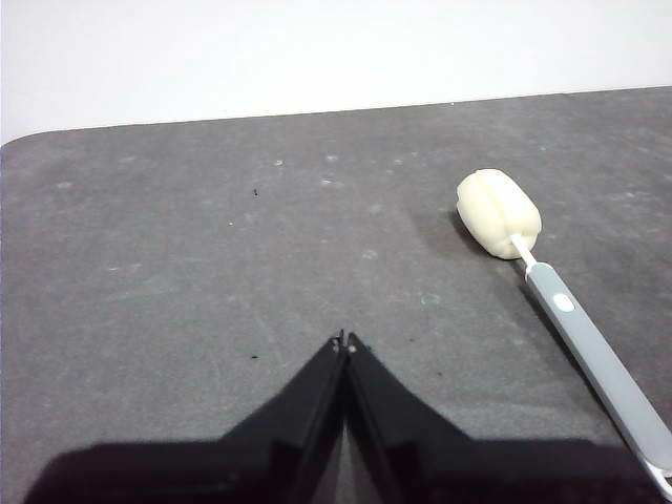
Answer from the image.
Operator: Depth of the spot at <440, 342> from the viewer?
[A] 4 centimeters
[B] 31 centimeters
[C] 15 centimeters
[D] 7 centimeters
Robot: [B]
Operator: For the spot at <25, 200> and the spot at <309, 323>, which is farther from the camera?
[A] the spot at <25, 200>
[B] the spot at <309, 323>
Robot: [A]
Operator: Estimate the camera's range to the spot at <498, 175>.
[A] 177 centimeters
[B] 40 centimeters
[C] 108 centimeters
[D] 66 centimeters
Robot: [B]
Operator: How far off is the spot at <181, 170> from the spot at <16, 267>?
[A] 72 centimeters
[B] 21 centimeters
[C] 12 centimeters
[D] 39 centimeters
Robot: [B]
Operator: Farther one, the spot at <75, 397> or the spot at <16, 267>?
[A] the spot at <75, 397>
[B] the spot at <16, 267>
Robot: [B]
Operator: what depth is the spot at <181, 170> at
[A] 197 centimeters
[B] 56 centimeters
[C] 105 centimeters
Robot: [B]
